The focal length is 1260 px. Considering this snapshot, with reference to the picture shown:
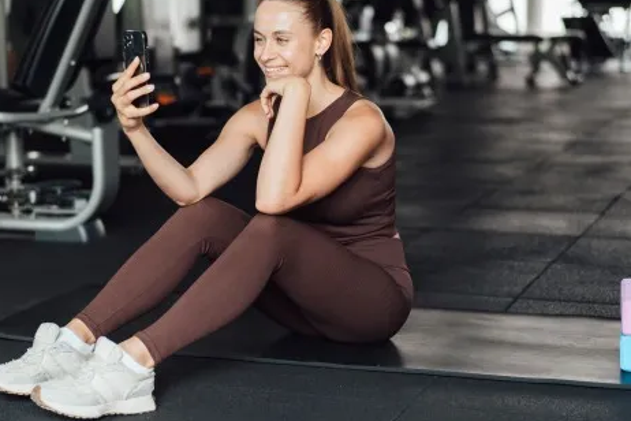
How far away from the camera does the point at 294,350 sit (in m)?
2.43

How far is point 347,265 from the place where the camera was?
2207 millimetres

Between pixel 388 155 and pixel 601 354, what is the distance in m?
0.56

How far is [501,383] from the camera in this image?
7.34 feet

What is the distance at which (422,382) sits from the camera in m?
2.24

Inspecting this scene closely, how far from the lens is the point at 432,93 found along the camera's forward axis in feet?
28.1

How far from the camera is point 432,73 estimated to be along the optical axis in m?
9.71

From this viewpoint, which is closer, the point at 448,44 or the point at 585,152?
the point at 585,152

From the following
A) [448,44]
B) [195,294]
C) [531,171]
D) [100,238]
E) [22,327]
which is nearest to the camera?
[195,294]

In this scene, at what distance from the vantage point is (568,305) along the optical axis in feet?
9.51

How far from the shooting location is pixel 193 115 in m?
6.88

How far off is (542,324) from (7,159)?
2.09 meters

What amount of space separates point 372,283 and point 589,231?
1.79m

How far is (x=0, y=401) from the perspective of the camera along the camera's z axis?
2.15 m

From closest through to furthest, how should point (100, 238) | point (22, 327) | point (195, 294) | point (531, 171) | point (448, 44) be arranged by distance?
point (195, 294), point (22, 327), point (100, 238), point (531, 171), point (448, 44)

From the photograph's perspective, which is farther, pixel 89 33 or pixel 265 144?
pixel 89 33

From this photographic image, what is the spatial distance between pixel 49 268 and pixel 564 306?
4.51ft

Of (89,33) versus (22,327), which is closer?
(22,327)

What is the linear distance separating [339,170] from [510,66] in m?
10.0

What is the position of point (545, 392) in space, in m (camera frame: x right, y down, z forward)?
(0.40, 0.31, 2.18)

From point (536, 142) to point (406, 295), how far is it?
13.2ft

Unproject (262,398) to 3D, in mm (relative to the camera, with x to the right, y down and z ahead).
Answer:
(-90, 321, 2160)

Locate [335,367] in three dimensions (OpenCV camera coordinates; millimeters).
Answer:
(36, 287, 2321)
